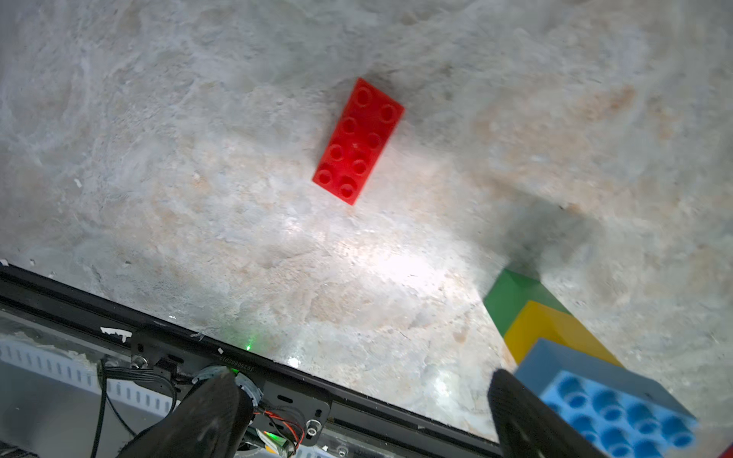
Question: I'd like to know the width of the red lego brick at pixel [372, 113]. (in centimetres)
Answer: Approx. 3.1 centimetres

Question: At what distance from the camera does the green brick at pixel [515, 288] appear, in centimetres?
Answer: Approx. 17.5 centimetres

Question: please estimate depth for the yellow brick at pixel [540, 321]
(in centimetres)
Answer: Approx. 14.5 centimetres

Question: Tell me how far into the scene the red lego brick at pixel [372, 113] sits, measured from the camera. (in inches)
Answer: Approx. 5.9 inches

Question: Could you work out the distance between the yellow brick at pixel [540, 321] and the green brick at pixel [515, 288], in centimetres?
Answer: Approx. 3.3 centimetres

